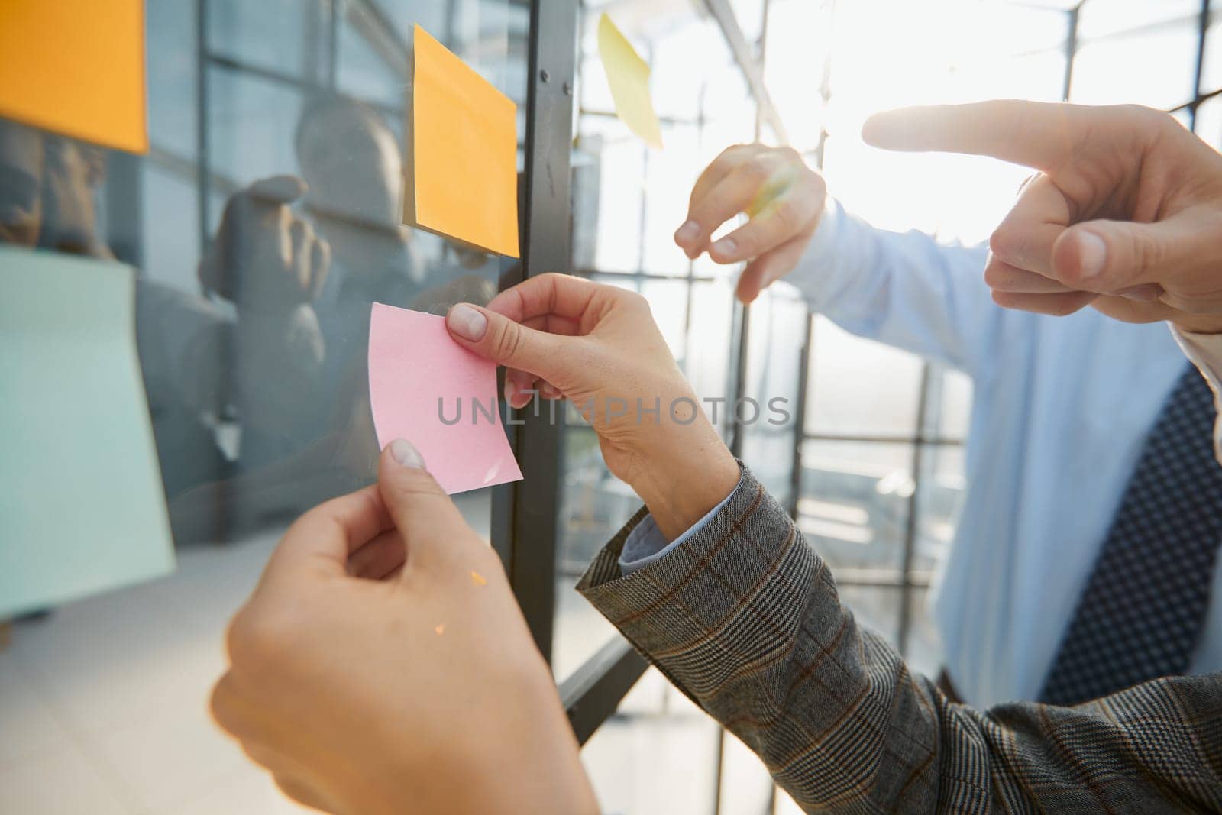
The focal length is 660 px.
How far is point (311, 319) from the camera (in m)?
0.20
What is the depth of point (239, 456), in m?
0.19
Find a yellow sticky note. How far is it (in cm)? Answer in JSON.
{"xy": [460, 153], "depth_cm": 23.6}
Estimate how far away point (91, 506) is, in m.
0.17
